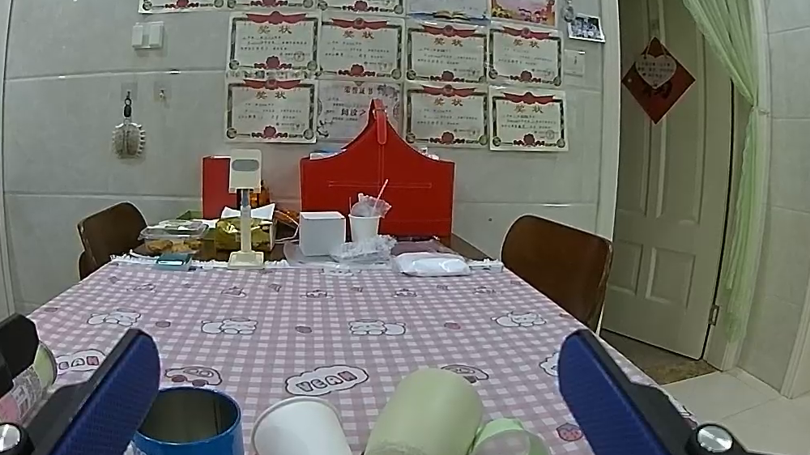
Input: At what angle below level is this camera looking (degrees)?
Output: 11
